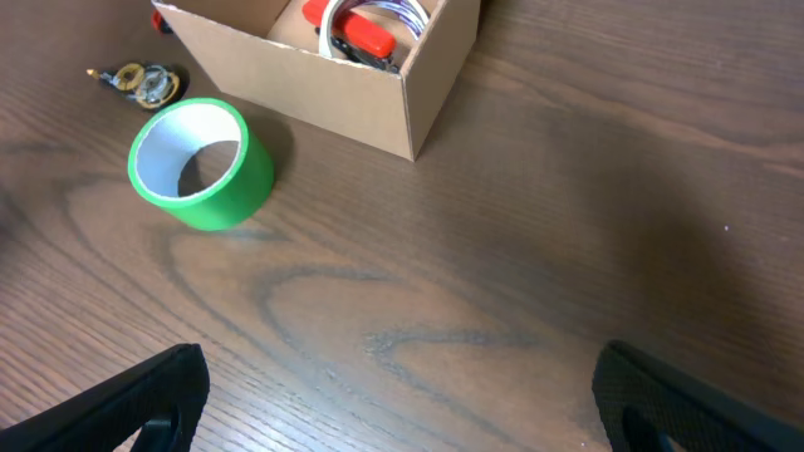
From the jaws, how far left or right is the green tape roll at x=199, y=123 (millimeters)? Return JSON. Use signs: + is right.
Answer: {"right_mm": -158}
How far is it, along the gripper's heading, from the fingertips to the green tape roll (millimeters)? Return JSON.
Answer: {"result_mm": 250}
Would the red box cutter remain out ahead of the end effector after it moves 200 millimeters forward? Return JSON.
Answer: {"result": true}
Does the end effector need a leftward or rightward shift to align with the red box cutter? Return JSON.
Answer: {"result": "left"}
